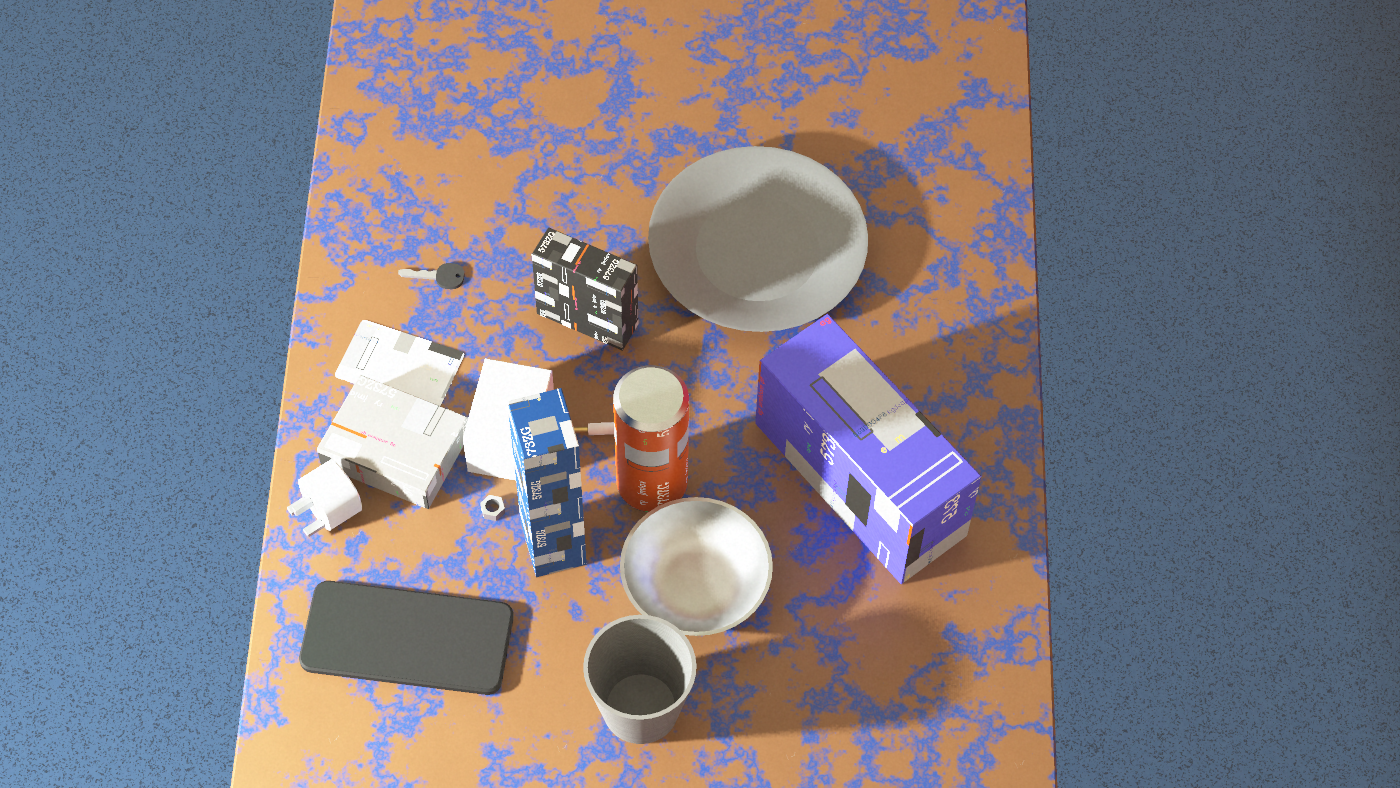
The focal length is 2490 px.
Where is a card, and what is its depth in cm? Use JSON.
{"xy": [400, 362], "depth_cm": 190.2}
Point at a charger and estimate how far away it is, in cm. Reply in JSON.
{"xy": [327, 497], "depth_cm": 180.1}
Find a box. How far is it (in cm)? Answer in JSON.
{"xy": [585, 288], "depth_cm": 185.5}
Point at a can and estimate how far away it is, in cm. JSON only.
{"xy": [651, 437], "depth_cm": 173.7}
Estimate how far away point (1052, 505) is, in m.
2.779
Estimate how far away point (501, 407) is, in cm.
182.4
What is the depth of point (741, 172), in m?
1.977
